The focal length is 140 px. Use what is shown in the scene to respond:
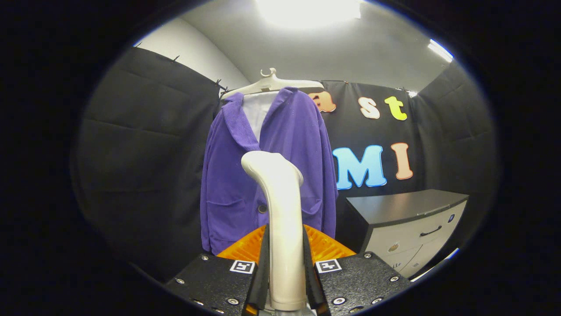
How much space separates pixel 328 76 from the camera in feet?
7.807

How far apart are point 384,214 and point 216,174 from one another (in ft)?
1.610

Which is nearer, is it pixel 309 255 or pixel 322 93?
pixel 309 255

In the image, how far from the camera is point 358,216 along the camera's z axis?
1.175 ft

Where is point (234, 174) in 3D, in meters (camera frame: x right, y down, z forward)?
(-0.132, 0.034, 0.355)

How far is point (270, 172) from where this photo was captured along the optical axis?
0.480 feet

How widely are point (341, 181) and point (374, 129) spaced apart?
502 millimetres

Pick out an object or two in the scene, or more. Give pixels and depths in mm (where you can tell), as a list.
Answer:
- cabinet [412,224]
- white hanger [272,84]
- steamer [280,210]: 122 mm
- soft purple jacket [228,175]: 356 mm

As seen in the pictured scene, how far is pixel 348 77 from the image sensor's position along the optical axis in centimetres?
229.0

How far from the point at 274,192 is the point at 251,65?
298.2 cm

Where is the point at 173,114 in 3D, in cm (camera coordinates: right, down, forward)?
(-71.1, -35.9, 65.7)

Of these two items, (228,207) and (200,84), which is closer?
(228,207)

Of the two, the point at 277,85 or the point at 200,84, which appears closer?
the point at 277,85

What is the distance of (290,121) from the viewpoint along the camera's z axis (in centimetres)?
35.2

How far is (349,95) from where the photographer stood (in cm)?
95.4

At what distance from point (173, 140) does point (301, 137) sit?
0.792m

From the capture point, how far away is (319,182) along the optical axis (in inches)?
12.83

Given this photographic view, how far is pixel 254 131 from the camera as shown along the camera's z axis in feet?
1.268
